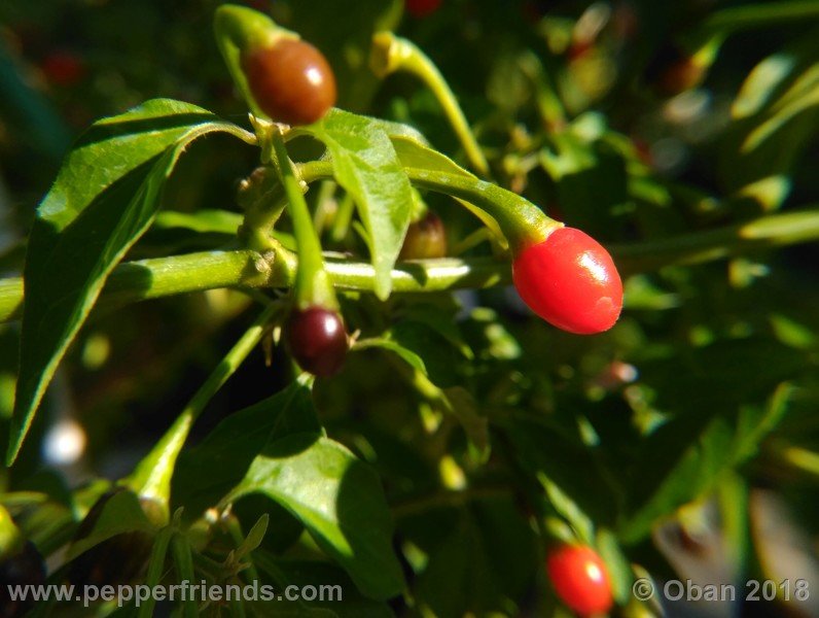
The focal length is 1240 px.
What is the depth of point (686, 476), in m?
0.118
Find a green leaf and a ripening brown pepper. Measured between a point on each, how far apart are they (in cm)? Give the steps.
Green leaf: pixel (94, 232), depth ~ 8.8 cm
Ripening brown pepper: pixel (290, 81), depth ~ 8.2 cm
Offset in the image plane ~ 1.7 cm
Depth offset = 8.8 - 8.2 = 0.6 cm
Straight-line distance = sqrt(offset in the image plane**2 + depth offset**2) = sqrt(1.7**2 + 0.6**2) = 1.8 cm
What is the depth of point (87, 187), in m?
0.089
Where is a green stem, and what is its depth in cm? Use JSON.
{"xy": [476, 194], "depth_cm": 9.1}
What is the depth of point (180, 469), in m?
0.103
